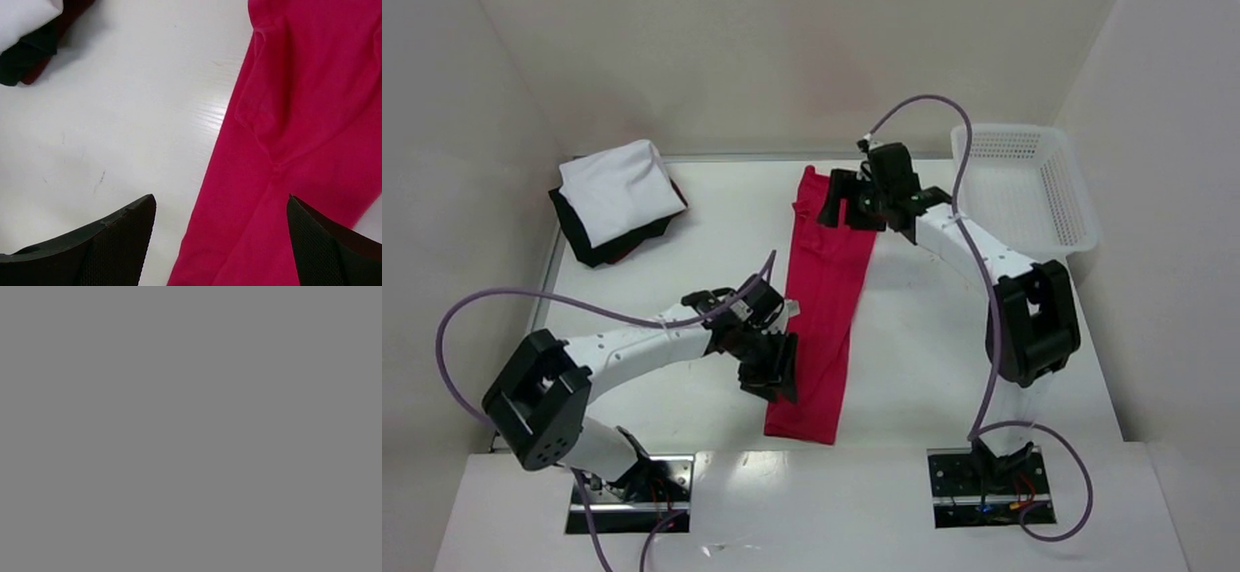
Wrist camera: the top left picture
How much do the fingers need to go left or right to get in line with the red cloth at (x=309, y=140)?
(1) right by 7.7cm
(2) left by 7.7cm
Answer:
1
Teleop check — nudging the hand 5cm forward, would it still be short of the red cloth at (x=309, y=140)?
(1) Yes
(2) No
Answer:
1
